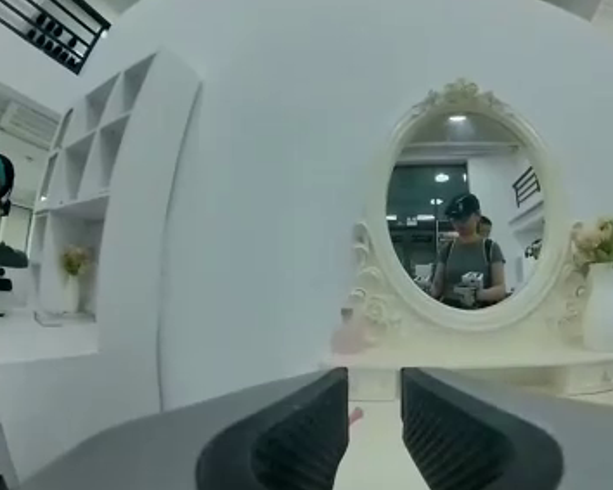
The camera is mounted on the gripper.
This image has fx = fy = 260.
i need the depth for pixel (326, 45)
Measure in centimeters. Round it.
around 87 centimeters
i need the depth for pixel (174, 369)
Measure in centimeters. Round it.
around 90 centimeters
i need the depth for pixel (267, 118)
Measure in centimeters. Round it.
around 90 centimeters
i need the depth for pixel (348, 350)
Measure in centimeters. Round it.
around 56 centimeters
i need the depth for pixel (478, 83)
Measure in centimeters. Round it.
around 61 centimeters
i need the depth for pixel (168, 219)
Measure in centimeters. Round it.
around 101 centimeters
